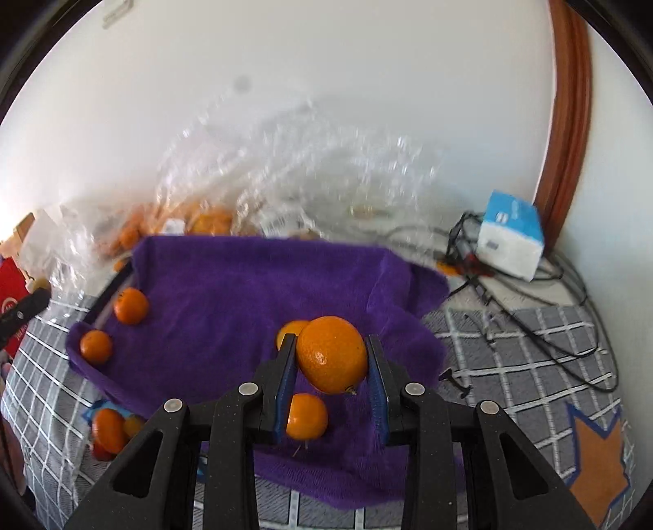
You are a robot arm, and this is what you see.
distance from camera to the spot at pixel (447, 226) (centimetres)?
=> 34.5
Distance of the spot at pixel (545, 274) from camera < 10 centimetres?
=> no
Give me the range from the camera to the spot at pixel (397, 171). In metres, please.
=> 0.250
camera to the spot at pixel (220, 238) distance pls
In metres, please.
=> 0.270
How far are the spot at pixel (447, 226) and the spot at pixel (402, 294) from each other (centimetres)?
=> 20.5
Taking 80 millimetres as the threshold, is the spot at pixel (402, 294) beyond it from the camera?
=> yes
